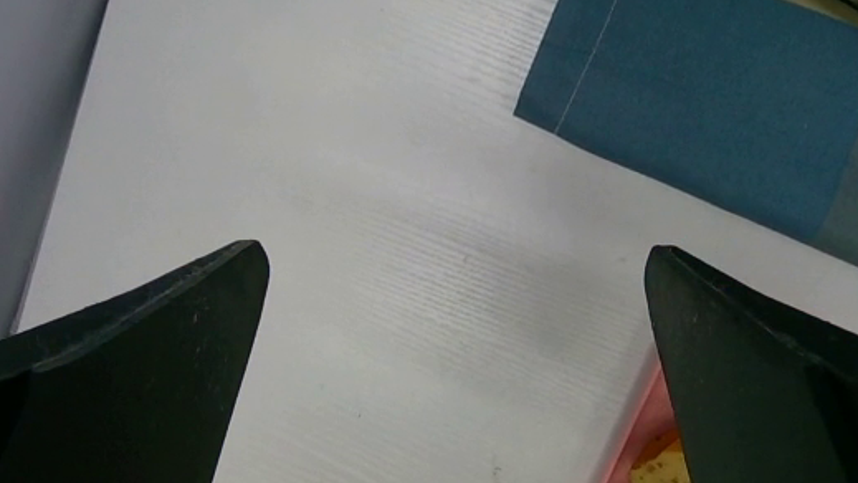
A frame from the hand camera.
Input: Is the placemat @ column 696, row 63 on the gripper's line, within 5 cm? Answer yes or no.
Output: No
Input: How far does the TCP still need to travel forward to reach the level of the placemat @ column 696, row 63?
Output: ~14.4 cm
